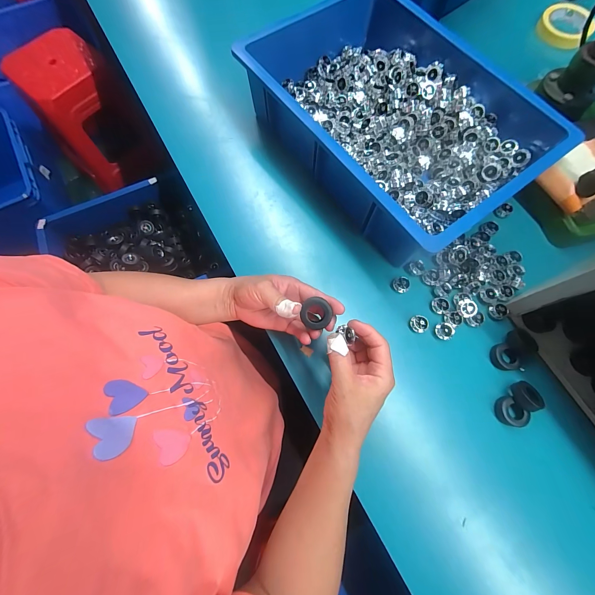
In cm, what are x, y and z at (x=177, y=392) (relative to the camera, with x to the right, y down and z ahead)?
(-10.8, 8.5, 24.6)

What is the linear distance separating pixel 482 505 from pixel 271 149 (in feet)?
2.06

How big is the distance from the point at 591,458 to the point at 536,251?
1.133 ft

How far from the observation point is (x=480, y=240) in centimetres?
45.7

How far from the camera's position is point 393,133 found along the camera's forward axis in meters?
0.46

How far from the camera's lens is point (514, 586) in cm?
32.2

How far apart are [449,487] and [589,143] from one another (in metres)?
0.58

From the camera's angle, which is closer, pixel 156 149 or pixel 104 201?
pixel 104 201

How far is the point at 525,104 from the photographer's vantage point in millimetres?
438

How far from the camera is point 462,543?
336 mm

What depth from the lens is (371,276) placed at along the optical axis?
0.44 m

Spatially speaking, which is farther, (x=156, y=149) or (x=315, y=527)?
(x=156, y=149)

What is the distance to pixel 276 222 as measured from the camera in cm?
46.1

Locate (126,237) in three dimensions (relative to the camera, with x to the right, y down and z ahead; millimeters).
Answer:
(-425, -150, 676)

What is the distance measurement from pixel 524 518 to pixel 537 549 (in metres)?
0.03

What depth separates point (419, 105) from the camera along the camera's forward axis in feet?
1.50

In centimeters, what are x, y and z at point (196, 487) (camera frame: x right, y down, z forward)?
(-7.9, 14.9, 21.6)

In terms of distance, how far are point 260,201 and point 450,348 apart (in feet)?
1.26

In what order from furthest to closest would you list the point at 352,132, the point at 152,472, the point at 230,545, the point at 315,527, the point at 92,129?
1. the point at 92,129
2. the point at 352,132
3. the point at 315,527
4. the point at 230,545
5. the point at 152,472

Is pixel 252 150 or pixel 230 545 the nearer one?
pixel 230 545

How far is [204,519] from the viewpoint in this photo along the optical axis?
8.35 inches

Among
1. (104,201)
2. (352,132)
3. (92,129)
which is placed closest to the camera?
(352,132)

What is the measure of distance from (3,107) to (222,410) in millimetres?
1947
